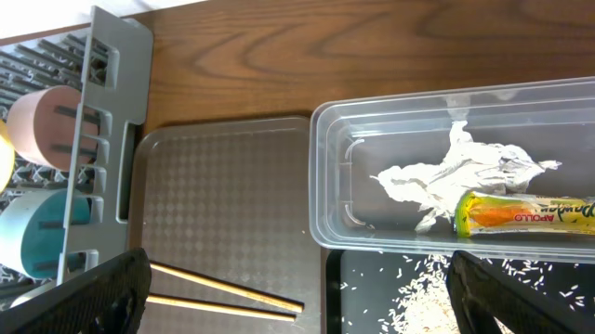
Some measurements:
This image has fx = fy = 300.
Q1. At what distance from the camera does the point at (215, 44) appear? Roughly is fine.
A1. 46 cm

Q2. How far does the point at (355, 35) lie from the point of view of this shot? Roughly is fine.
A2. 39 cm

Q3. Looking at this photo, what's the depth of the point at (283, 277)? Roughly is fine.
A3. 37 cm

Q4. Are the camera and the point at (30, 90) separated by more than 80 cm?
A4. nope

